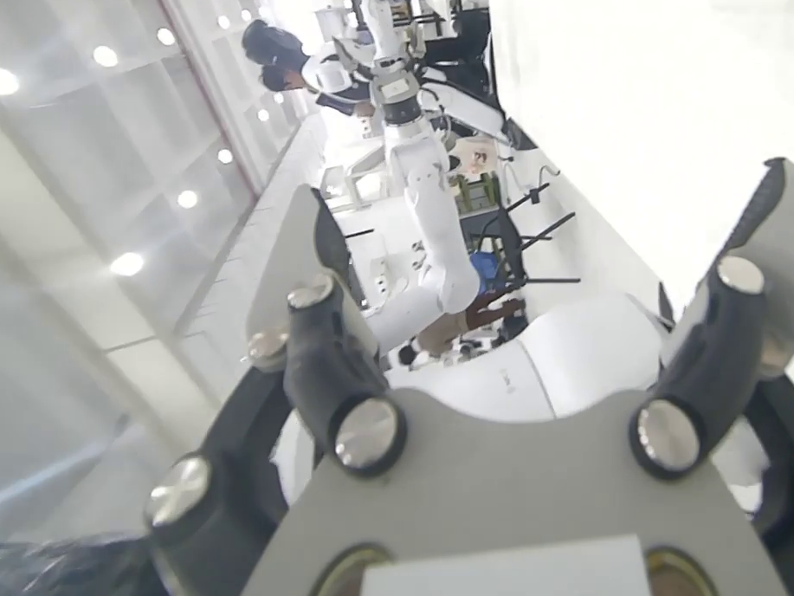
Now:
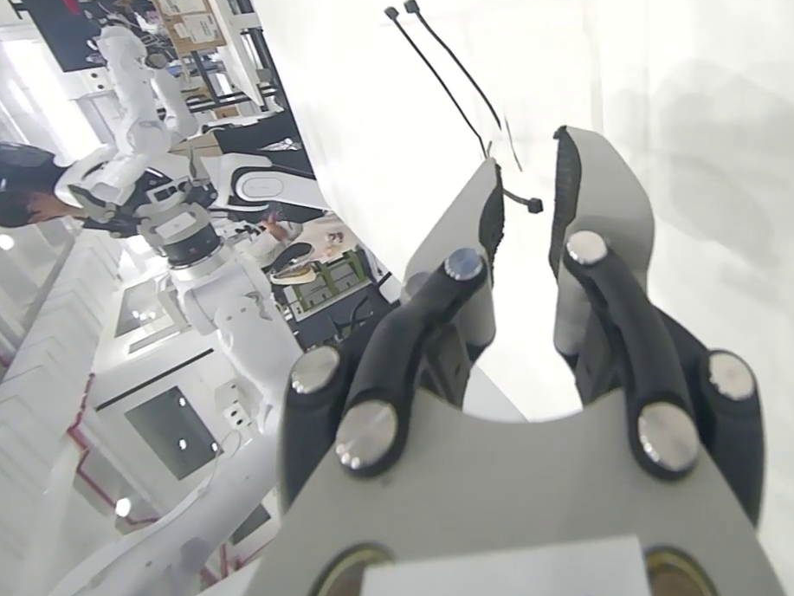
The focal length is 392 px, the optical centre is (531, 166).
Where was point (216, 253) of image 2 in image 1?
[417, 121]
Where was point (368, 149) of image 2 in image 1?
[580, 26]
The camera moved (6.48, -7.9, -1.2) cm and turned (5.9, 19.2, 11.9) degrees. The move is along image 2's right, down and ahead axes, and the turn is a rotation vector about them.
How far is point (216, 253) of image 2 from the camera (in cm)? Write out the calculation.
Match in image 1: (417, 121)
Lens distortion: too large to triangulate
Depth ~ 55.1 cm
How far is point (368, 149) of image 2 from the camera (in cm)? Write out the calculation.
Match in image 1: (580, 26)
Lens distortion: small
With the camera's turn undone = (580, 26) rotated by (-5.9, -19.2, -11.9) degrees = (423, 74)
Shift in y = 74 - 149 = -75 px
Pixels from centre = 74 - 166 = -92 px
Depth = (focal length * move down - pixels from centre * move ahead) / shift = (392 * (-7.9) - (-92) * (-1.2)) / (-75) = (-3096.8 - 110.4) / (-75) = -3207.2 / (-75) = 42.8 cm
